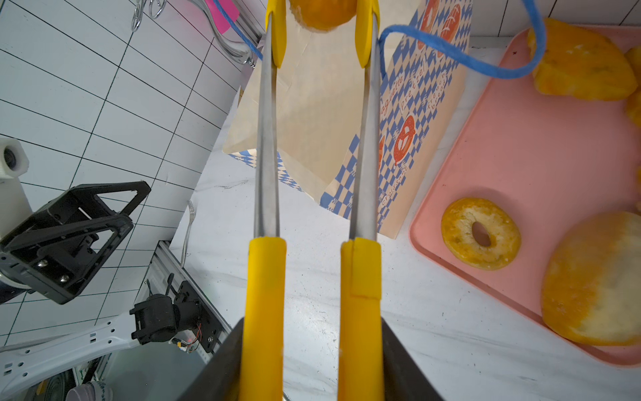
Relative to the camera, is point 448,152 farther off than point 305,267? True or false? -> False
Which is nearer to the camera, would you say: point 248,365 or point 87,128? -> Point 248,365
Looking at this photo, what's the depth of point 526,35? -> 14.0 in
Depth to point 298,253, please. -> 19.3 in
Has point 497,307 got more than 30 in of space between it and the camera? True or false? -> False
